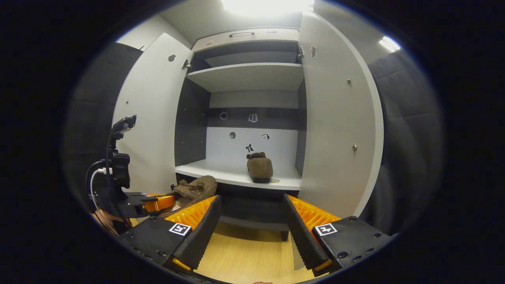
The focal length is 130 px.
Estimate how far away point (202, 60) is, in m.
0.501
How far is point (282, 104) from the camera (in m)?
0.653
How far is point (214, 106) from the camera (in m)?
0.715
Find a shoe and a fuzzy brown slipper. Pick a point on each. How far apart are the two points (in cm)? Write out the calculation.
Shoe: pixel (260, 169), depth ≈ 39.4 cm
Fuzzy brown slipper: pixel (197, 190), depth ≈ 28.3 cm
Difference in the image plane ≈ 17.4 cm
Depth difference = 39.4 - 28.3 = 11.1 cm
Total distance = sqrt(difference in the image plane^2 + depth difference^2) = sqrt(17.4^2 + 11.1^2) = 20.6 cm
